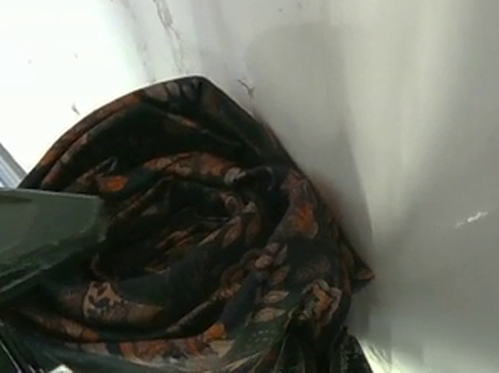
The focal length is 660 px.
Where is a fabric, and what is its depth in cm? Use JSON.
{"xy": [223, 256], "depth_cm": 12.5}
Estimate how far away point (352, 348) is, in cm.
12.9
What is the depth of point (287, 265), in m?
0.124
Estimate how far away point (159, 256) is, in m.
0.134
